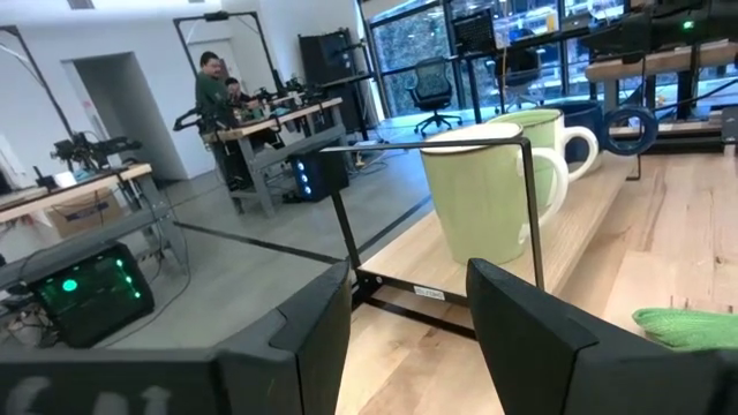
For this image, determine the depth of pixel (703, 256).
1.2 feet
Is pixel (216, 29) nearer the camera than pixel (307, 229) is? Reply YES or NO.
NO
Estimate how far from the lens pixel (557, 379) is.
0.2 feet
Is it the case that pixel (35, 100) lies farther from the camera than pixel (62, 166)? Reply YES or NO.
YES
